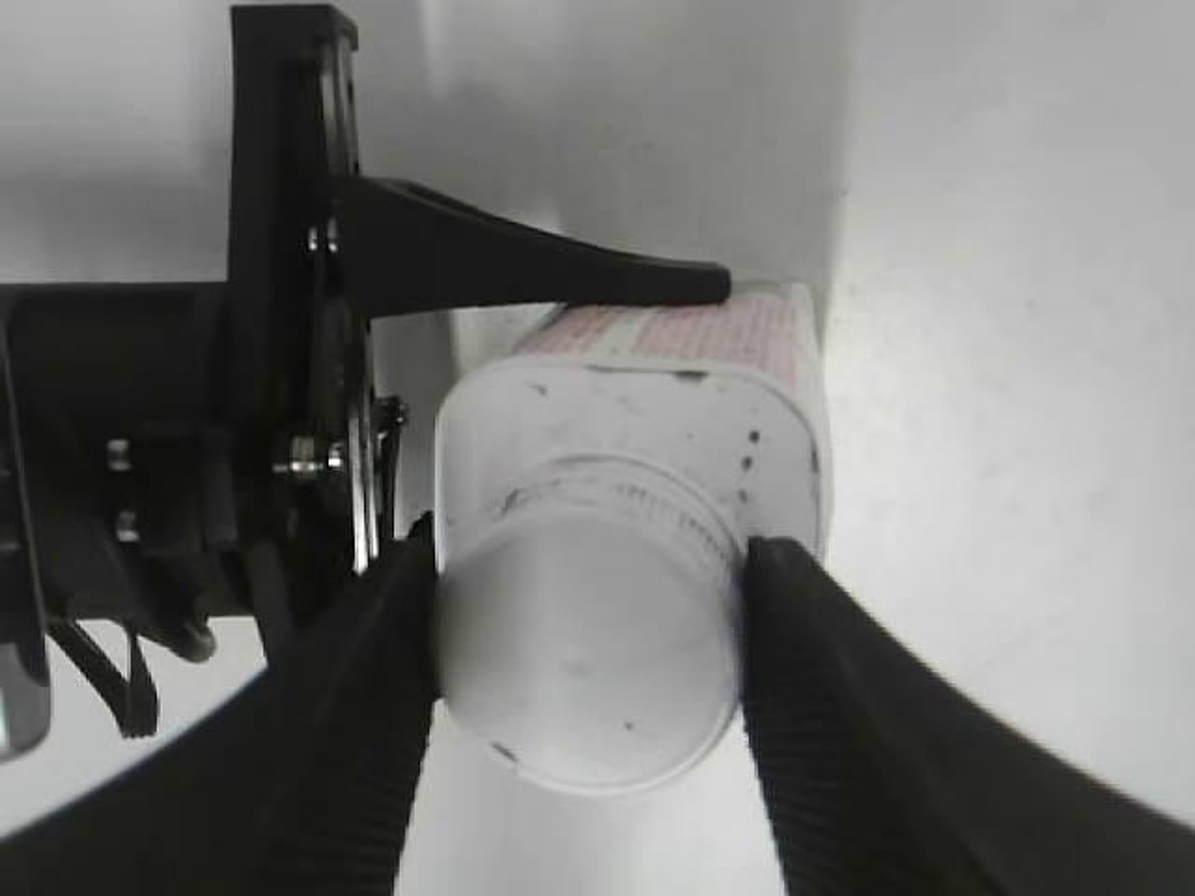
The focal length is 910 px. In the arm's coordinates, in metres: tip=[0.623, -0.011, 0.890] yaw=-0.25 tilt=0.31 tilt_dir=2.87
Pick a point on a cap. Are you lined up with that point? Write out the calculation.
Cap: at (587, 633)
Spot straight below the gripper: (593, 606)
Gap right in the image ≈ 0.004 m
Gap up in the image ≈ 0.007 m (measured in the arm's xy plane; from this camera angle, the point appears below the landing spot)
Image right, in the arm's axes = (cos(yaw), sin(yaw)) = (cos(-0.25), sin(-0.25)) = (0.969, -0.247)
Image up, in the arm's axes = (-sin(yaw), cos(yaw)) = (0.247, 0.969)
Move = gap right × image right + gap up × image up = 0.004 × (0.969, -0.247) + 0.007 × (0.247, 0.969) = (0.006, 0.006) m
Target = tip + move = (0.623, -0.011) + (0.006, 0.006) = (0.629, -0.005) m
Length of the move = √(0.006² + 0.006²) = 0.008 m
Lined up (within 0.02 m)? 0.008 < 0.02, so yes
